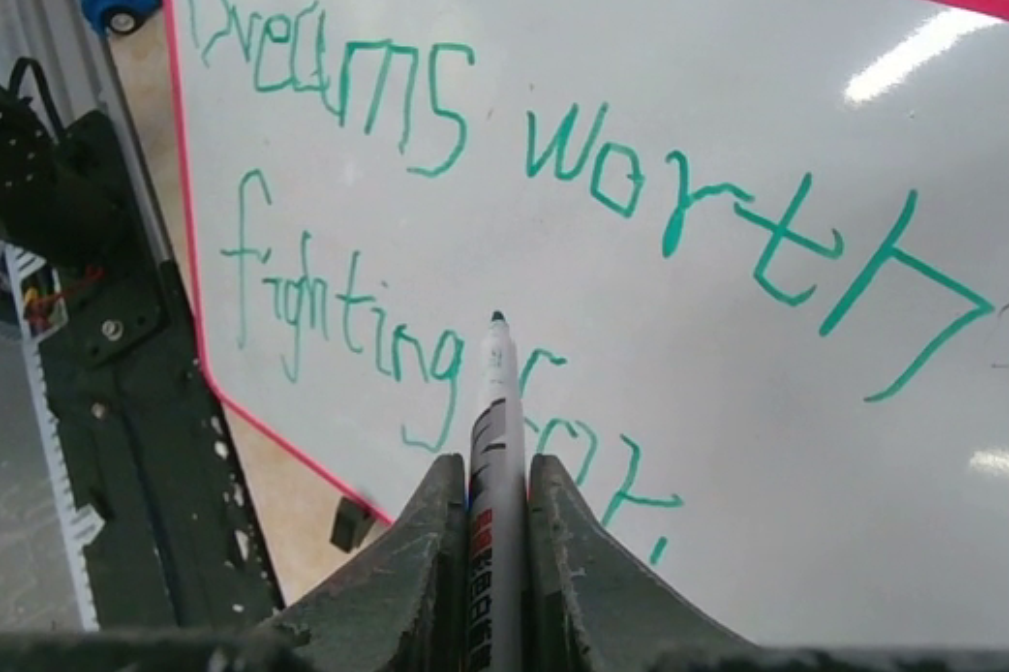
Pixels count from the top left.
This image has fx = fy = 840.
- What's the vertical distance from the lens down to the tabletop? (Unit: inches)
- ~16.3 inches
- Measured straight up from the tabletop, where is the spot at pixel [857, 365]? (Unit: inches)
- ~6.4 inches
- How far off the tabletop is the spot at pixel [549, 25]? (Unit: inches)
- ~8.0 inches
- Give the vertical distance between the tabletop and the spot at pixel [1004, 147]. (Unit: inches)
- ~8.3 inches
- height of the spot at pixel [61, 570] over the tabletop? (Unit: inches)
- ~0.0 inches
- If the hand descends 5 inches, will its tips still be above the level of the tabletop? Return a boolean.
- true
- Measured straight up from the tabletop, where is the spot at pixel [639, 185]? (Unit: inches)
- ~7.0 inches
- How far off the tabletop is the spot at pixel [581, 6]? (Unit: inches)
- ~8.2 inches
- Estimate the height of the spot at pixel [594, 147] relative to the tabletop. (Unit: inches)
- ~7.1 inches
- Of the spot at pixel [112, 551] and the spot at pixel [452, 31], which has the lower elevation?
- the spot at pixel [112, 551]
